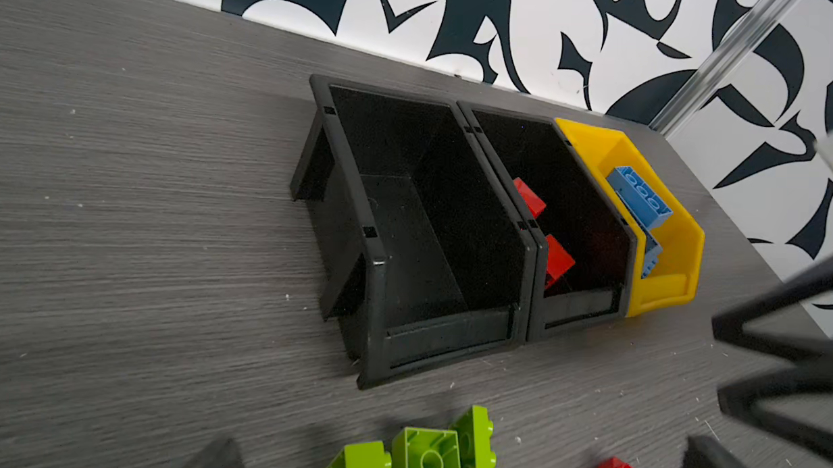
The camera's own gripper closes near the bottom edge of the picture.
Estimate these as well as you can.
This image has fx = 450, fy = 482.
fingertips → the lime green lego located at 474,426: 16.5 cm
gripper tip distance to the outer black bin located at 421,229: 27.9 cm
